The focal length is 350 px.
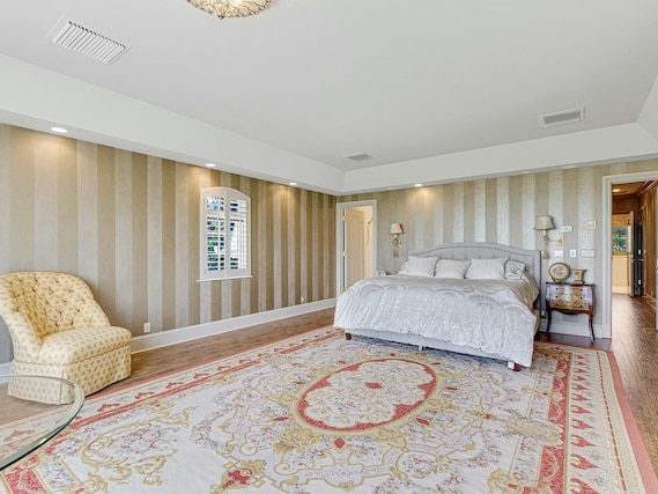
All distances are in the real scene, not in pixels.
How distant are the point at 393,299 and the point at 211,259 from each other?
2.76m

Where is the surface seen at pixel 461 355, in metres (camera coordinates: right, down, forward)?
(1.53, 1.25, 3.97)

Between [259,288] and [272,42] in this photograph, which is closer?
[272,42]

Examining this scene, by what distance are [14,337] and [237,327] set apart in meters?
2.90

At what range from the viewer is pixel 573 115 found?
4.07 m

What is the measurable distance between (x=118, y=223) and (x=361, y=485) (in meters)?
3.93

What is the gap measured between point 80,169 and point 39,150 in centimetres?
38

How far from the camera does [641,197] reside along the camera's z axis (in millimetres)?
9113

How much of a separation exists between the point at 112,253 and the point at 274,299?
274 cm

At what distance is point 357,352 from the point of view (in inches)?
164

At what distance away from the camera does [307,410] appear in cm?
267

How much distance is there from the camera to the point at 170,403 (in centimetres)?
282

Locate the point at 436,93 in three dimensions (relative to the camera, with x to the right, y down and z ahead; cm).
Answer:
(110, -157, 354)

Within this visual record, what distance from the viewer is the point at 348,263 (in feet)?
25.9

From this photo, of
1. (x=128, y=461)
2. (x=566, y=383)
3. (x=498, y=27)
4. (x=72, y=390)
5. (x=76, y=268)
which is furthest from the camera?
(x=76, y=268)

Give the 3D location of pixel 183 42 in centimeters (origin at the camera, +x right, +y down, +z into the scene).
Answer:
(-112, -158, 270)

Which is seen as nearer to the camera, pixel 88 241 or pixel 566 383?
pixel 566 383

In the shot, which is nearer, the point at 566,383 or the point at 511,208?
the point at 566,383

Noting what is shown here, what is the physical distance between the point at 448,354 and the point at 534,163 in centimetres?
313

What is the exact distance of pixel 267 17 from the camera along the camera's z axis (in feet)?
7.89

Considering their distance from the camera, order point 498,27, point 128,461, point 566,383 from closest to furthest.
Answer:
point 128,461, point 498,27, point 566,383

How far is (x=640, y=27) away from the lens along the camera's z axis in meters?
2.45

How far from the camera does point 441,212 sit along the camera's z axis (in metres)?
6.33
